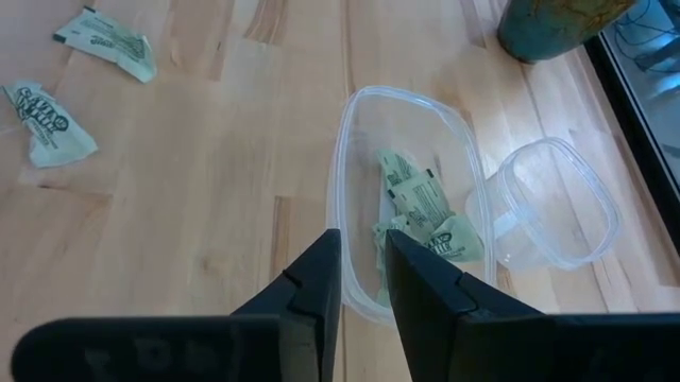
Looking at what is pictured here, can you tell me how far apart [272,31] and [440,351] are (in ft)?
0.89

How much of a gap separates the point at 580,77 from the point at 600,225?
0.21 meters

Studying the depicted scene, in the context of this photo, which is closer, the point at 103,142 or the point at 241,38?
the point at 103,142

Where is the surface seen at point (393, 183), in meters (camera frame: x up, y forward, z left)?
(0.004, 0.244, -0.039)

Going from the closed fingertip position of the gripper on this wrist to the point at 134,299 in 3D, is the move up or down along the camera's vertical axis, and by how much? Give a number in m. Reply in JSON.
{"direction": "down", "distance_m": 0.036}

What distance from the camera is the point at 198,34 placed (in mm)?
249

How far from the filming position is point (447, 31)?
0.36 metres

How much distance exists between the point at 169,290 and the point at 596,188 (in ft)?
0.94

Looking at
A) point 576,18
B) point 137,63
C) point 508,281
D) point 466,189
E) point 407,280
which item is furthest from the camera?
point 576,18

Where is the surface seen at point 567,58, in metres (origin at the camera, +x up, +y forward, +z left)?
(0.164, 0.434, -0.290)

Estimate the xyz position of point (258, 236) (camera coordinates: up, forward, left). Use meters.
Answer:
(-0.028, 0.204, 0.047)

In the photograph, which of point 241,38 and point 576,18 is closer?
point 241,38

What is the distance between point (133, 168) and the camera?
19.5 centimetres

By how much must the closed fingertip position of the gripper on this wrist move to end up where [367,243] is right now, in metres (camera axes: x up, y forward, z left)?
(-0.017, 0.116, -0.008)

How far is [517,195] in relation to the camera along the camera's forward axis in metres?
0.22

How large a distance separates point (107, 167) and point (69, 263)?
0.05 meters

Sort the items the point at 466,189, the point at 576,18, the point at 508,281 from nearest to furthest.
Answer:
the point at 508,281 < the point at 466,189 < the point at 576,18

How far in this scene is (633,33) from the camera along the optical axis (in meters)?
2.77

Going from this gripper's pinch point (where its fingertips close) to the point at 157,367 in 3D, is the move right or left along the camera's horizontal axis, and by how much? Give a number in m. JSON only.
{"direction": "left", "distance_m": 0.029}

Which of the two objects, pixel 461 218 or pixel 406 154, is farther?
pixel 406 154

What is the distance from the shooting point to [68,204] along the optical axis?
17.6cm

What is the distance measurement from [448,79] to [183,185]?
256mm

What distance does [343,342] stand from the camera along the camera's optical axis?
196mm

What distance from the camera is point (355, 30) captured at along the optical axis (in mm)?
312

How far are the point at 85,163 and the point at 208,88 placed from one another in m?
0.09

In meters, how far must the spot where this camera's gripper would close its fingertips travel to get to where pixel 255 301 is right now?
0.05

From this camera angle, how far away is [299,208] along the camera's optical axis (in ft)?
0.72
